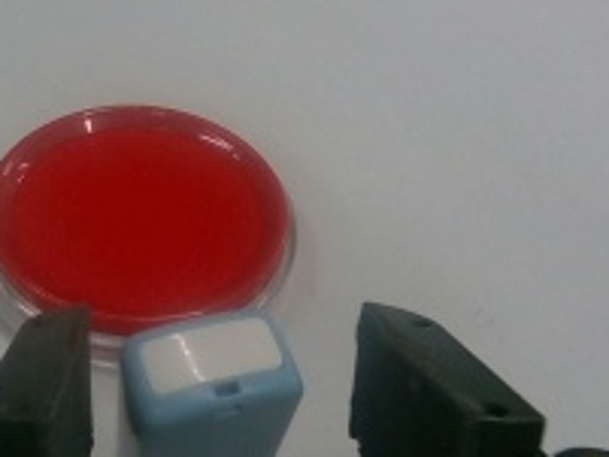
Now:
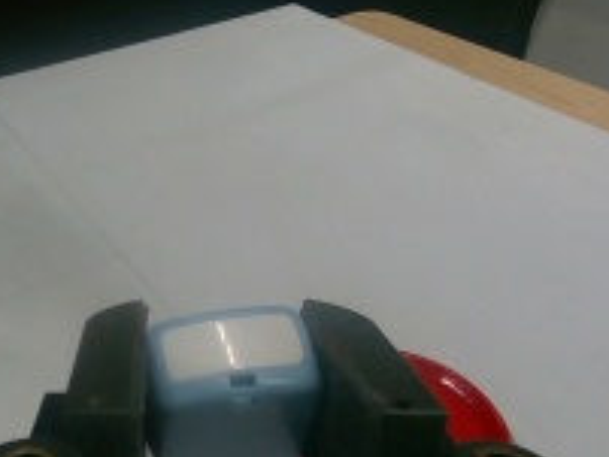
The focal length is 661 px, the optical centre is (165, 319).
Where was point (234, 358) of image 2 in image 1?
moved
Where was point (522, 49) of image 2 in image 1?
out of view
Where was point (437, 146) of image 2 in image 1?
out of view
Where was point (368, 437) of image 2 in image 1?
on the gripper
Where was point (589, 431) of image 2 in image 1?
[397, 220]
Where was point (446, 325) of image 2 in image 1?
[257, 95]
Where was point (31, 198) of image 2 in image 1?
out of view
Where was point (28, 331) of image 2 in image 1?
out of view
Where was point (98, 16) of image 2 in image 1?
out of view
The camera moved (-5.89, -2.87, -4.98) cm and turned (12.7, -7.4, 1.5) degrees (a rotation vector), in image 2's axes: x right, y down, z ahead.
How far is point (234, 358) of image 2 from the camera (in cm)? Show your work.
In image 1: it moved, so can't triangulate
Estimated depth ≈ 8.8 cm
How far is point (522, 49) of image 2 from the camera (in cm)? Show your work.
In image 1: out of view, so can't triangulate
Estimated depth ≈ 153.3 cm
